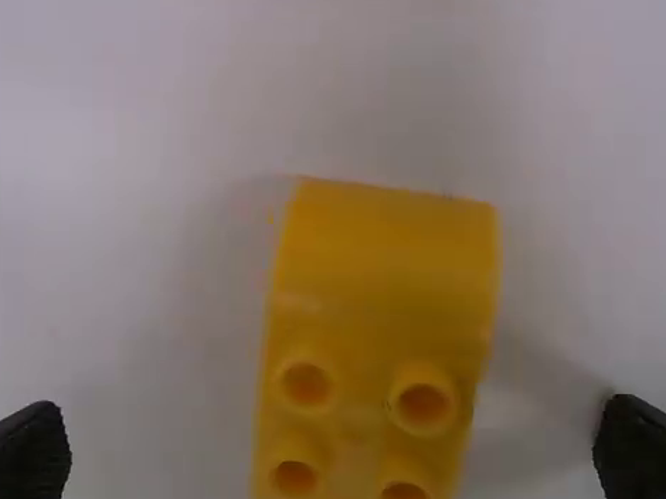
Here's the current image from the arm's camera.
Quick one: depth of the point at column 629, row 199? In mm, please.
86mm
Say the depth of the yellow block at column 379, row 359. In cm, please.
7.5cm
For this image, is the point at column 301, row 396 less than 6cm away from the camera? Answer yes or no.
no
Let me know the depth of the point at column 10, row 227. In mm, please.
103mm
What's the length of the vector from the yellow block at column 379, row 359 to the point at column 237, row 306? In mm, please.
36mm
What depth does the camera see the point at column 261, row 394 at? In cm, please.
8.1cm
